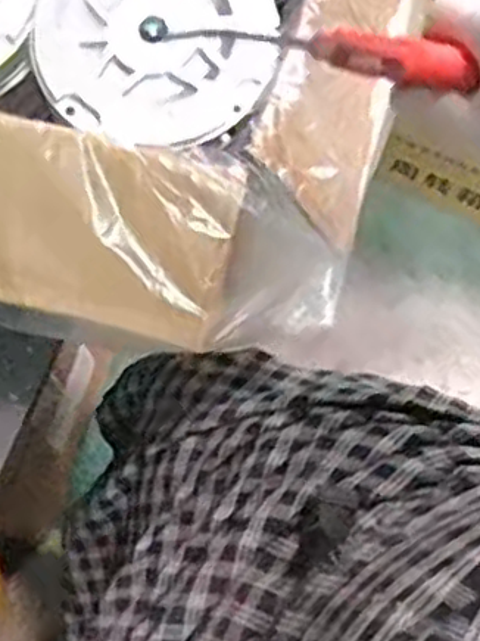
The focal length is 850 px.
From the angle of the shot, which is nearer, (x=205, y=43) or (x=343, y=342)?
(x=205, y=43)

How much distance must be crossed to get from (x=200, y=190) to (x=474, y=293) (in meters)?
0.99

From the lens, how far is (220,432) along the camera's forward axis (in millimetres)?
602

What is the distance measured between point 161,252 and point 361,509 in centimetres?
18.8

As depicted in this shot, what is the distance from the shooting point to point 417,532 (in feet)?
1.38

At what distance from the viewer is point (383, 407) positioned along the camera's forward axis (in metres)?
0.57

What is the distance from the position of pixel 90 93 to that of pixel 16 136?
5.1 centimetres

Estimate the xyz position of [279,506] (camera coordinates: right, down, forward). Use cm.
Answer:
(2.3, 11.3, 52.5)

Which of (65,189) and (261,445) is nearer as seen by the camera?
(65,189)

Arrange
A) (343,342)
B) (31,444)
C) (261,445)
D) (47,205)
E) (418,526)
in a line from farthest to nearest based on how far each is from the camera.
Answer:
(343,342), (31,444), (261,445), (47,205), (418,526)

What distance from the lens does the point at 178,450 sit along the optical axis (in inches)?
24.73

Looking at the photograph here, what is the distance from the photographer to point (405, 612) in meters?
0.34

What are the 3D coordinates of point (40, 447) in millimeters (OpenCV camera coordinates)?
(-240, 153, 1014)

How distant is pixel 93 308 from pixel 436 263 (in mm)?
952

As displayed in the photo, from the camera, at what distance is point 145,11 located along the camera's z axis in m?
0.48

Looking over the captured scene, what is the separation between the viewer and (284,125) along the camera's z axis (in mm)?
466

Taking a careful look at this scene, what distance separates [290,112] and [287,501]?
23.0 centimetres

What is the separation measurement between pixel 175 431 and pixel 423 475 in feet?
0.66

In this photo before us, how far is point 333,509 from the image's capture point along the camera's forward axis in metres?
0.50

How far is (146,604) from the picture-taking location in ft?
1.89

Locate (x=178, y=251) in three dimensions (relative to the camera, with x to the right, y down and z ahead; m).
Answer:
(-0.035, -0.039, 0.479)

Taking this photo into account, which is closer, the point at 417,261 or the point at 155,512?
the point at 155,512

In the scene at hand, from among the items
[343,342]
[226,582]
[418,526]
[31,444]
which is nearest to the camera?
[418,526]
